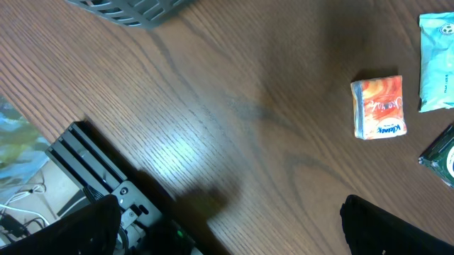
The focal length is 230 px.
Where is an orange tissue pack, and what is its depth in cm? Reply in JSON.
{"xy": [377, 93], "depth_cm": 26.9}
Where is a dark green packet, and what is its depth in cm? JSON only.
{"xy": [437, 156], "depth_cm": 28.6}
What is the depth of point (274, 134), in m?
0.31
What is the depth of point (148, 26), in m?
0.29
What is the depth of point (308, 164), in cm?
31.2
